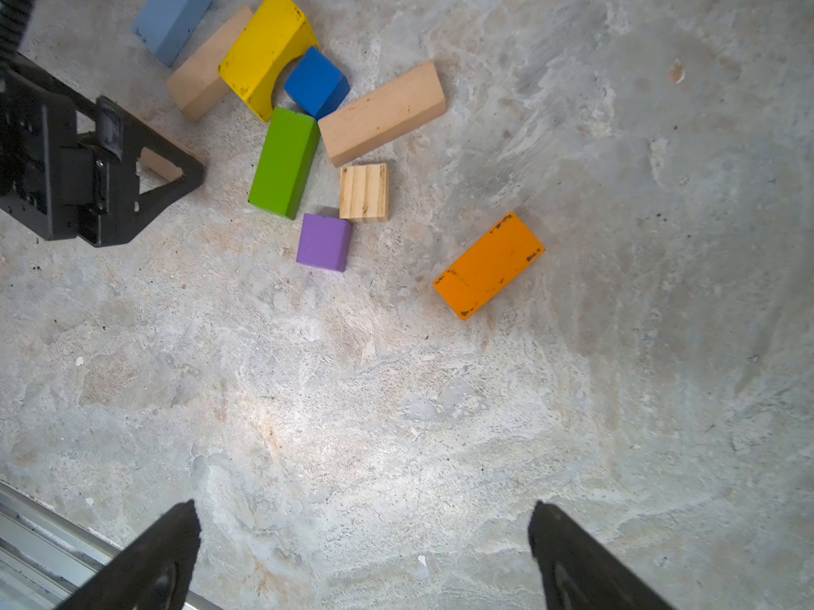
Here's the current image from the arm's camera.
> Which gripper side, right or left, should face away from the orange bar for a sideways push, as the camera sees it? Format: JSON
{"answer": "left"}
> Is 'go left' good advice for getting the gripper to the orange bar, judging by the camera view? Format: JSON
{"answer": "no"}
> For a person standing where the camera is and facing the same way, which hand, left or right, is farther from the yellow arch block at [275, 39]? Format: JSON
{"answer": "right"}
